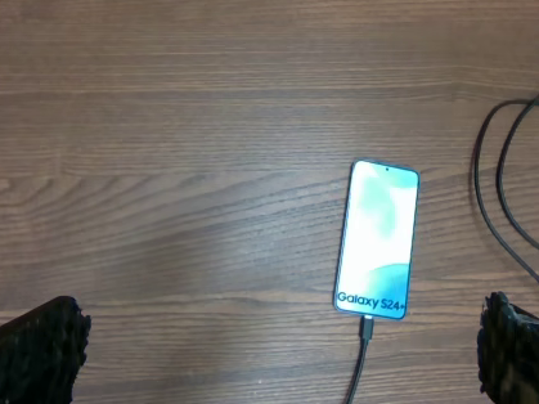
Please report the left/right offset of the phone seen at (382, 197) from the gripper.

0.101 meters right

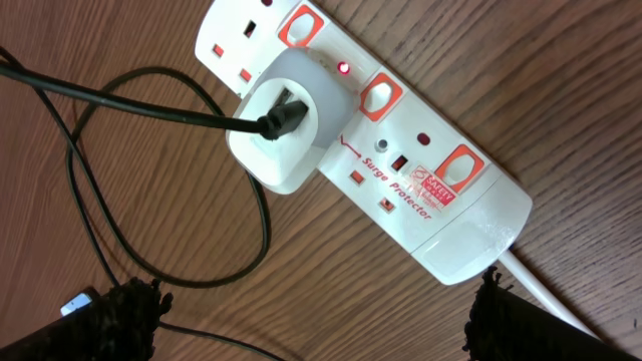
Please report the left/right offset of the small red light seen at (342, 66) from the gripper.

0.012 meters right

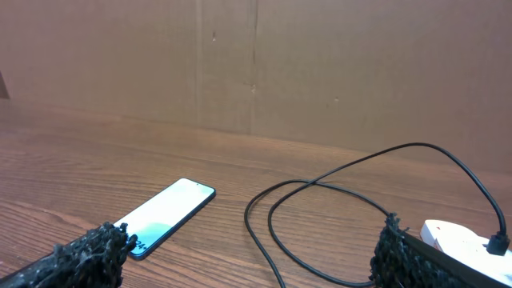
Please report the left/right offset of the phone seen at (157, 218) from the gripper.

0.135 meters left

